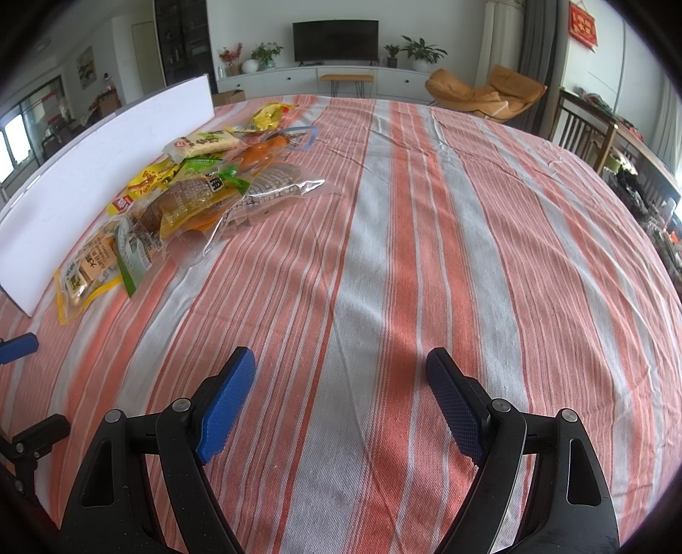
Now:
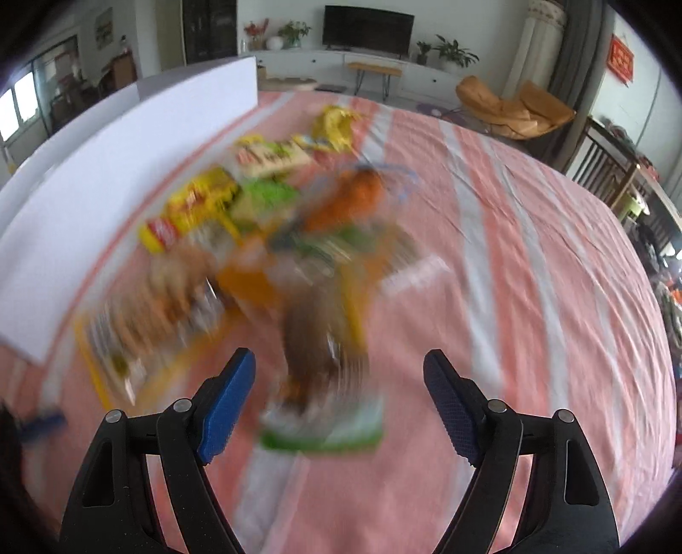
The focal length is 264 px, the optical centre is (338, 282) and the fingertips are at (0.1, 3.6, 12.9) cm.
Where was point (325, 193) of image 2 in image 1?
[235, 155]
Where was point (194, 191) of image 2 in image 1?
[147, 176]
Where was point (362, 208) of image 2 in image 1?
[256, 156]
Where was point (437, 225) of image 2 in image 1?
[338, 164]
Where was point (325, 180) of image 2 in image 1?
[243, 149]
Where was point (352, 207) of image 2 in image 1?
[248, 157]
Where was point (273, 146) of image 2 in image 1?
[206, 135]
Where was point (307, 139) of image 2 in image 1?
[238, 128]
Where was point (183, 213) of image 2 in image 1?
[137, 190]
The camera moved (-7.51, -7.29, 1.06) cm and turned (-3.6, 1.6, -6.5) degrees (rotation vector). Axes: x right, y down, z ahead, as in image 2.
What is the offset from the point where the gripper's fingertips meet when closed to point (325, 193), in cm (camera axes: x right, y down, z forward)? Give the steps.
Same point in image 1: (235, 155)
Lens distortion: too large to triangulate
Depth by eye: about 18.6 cm
Right of the camera: about -0.9 cm
Down from the camera: about -6.5 cm
Offset = (right, down, depth) - fingertips = (-0.9, -6.5, 18.6) - (0.1, 3.6, 12.9) = (-1.0, -10.1, 5.7) cm
If I closed now, would that point be between the fingertips? no
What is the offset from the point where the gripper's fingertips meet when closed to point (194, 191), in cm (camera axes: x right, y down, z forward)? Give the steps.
Same point in image 1: (147, 176)
Lens distortion: too large to triangulate
Depth by eye: about 17.7 cm
Right of the camera: about -11.4 cm
Down from the camera: about -7.1 cm
Offset = (right, down, depth) - fingertips = (-11.4, -7.1, 17.7) - (0.1, 3.6, 12.9) = (-11.5, -10.7, 4.8) cm
If I closed now, would that point be between the fingertips? no
